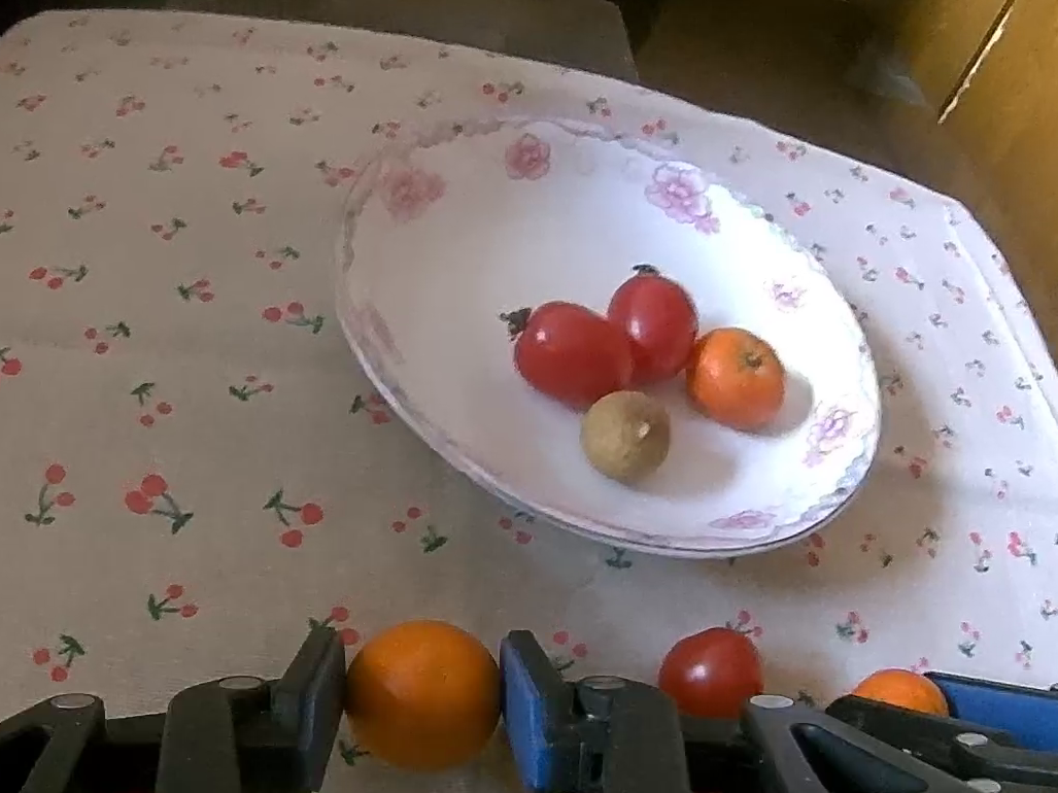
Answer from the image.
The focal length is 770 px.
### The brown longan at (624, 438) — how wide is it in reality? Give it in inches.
roughly 1.0 inches

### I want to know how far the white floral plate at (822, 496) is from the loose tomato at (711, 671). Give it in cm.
roughly 6.6 centimetres

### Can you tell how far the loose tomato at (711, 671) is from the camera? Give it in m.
roughly 0.180 metres

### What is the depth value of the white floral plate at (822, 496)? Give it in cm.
roughly 20.3 centimetres

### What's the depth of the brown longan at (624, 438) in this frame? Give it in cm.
roughly 20.4 centimetres

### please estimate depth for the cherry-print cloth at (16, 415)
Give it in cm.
roughly 20.2 centimetres

